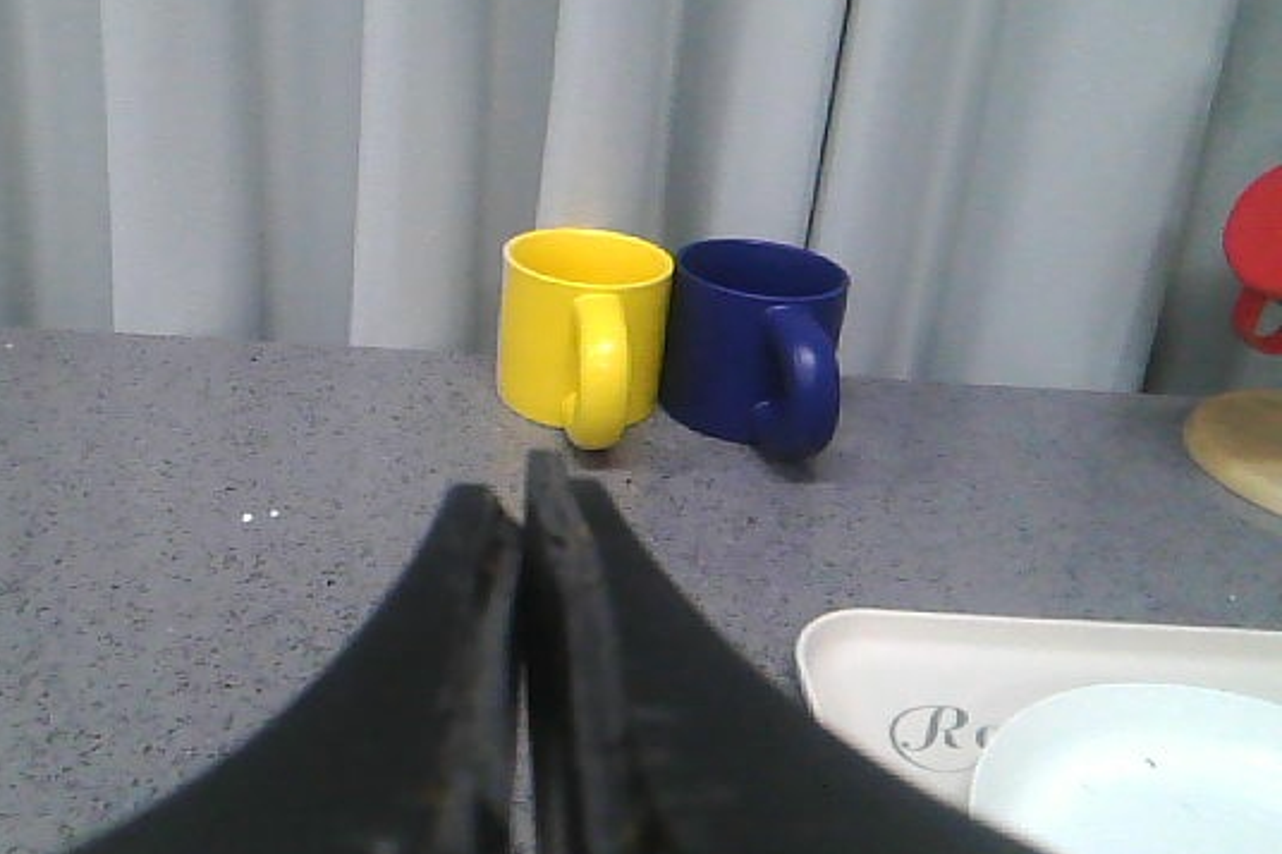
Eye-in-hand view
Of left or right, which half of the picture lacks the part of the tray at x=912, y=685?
left

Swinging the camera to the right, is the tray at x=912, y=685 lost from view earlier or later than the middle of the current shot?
later

